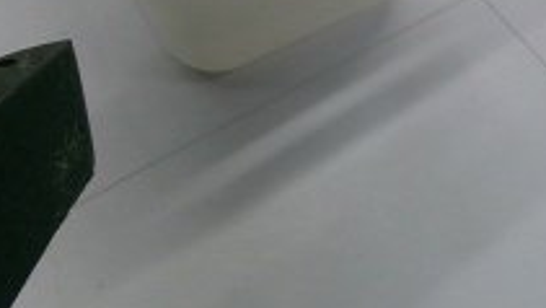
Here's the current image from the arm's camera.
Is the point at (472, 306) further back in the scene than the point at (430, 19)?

nope

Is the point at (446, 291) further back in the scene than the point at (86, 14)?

nope

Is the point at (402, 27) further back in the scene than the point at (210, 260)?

yep

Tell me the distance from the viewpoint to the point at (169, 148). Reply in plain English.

The depth is 6.8 inches.

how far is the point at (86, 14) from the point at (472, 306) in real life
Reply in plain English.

It comes to 6.1 inches.

